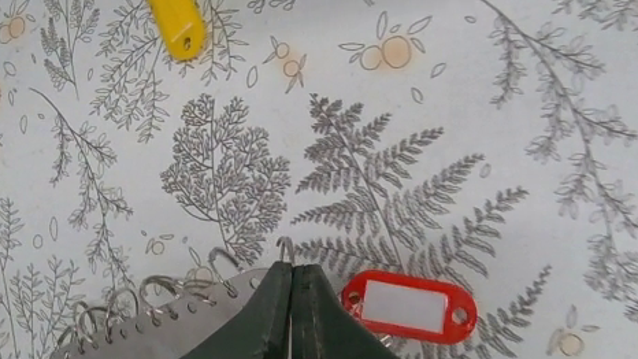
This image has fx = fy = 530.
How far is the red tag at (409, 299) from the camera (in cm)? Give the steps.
True size: about 2.2 cm
Endpoints: (403, 335), (414, 277)
Size in pixels = sqrt((414 - 403)^2 + (335 - 277)^2) = 59 px
Depth = focal length * true size / size in pixels = 530 * 2.2 / 59 = 19.8 cm
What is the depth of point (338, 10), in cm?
21.7
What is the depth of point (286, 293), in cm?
11.6
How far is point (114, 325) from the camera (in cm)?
23.4
